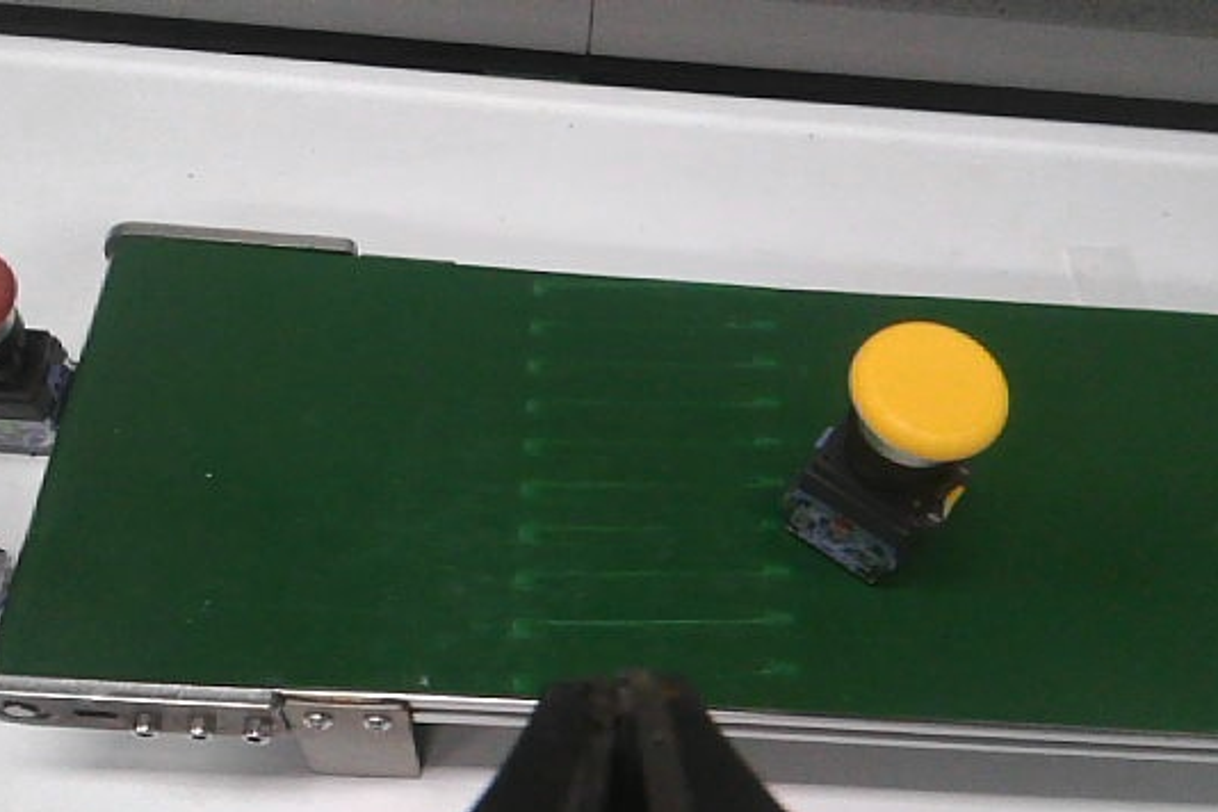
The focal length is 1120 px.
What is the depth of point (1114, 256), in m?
0.488
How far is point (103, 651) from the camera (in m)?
0.298
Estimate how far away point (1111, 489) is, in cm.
34.9
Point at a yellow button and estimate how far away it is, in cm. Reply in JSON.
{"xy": [929, 388], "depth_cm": 27.3}
